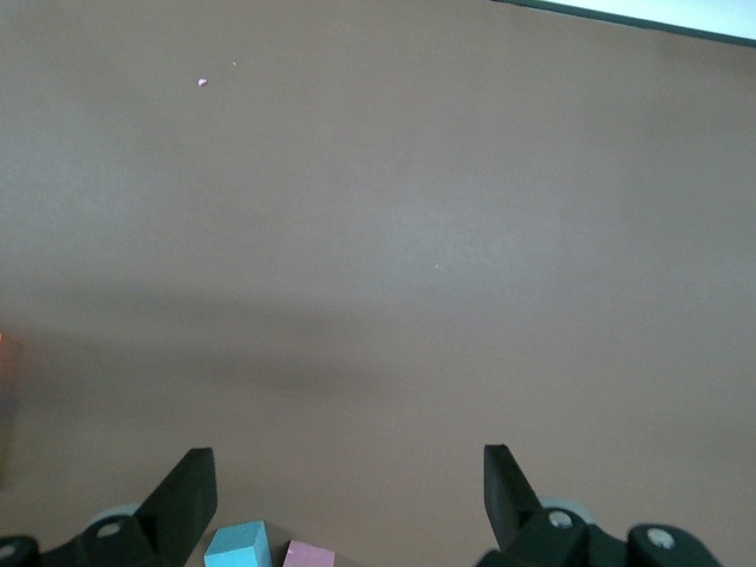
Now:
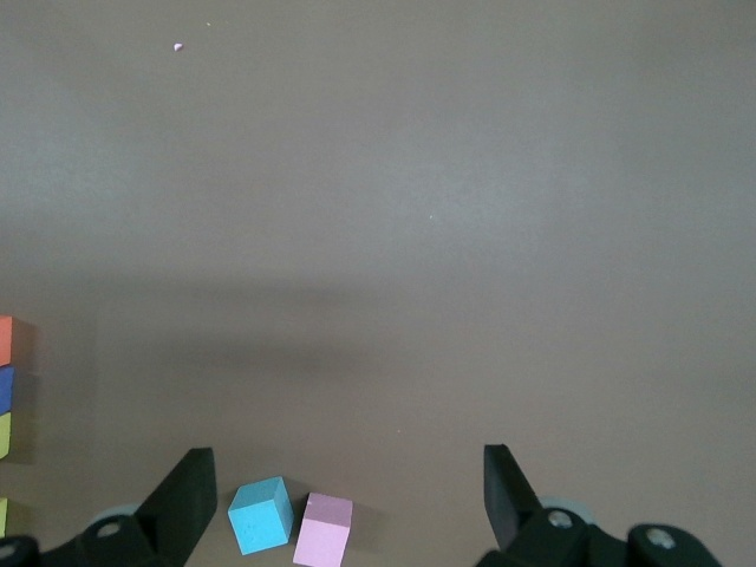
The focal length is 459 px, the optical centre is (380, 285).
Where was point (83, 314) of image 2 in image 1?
[75, 337]
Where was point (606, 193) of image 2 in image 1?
[609, 256]
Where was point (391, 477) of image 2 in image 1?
[377, 529]
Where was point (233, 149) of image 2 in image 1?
[246, 184]
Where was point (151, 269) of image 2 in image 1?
[151, 297]
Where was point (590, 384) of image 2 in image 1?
[584, 446]
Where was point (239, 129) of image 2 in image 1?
[254, 165]
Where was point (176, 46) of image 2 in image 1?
[200, 82]
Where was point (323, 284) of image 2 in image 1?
[323, 324]
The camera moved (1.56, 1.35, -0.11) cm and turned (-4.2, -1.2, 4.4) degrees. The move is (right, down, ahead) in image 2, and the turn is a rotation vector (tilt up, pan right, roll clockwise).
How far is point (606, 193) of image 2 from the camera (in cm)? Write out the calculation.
Same point in image 1: (609, 256)
Lens distortion: small
Without the rotation = (609, 256) rotated by (4.2, 1.2, -4.4) degrees = (619, 203)
Parallax in x = 619 - 606 = 13 px
Pixels from centre = 619 - 380 = 239 px
Depth = (focal length * move right - pixels from centre * move ahead) / parallax = (459 * 1.56 - 239 * (-0.11)) / 13 = (716.04 - (-26.29)) / 13 = 742.33 / 13 = 57.1 cm
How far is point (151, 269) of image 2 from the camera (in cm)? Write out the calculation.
Same point in image 1: (151, 297)
Lens distortion: small
Without the rotation = (151, 297) rotated by (4.2, 1.2, -4.4) degrees = (163, 280)
Parallax in x = 163 - 151 = 12 px
Pixels from centre = 163 - 380 = -217 px
Depth = (focal length * move right - pixels from centre * move ahead) / parallax = (459 * 1.56 - (-217) * (-0.11)) / 12 = (716.04 - 23.87) / 12 = 692.17 / 12 = 57.7 cm
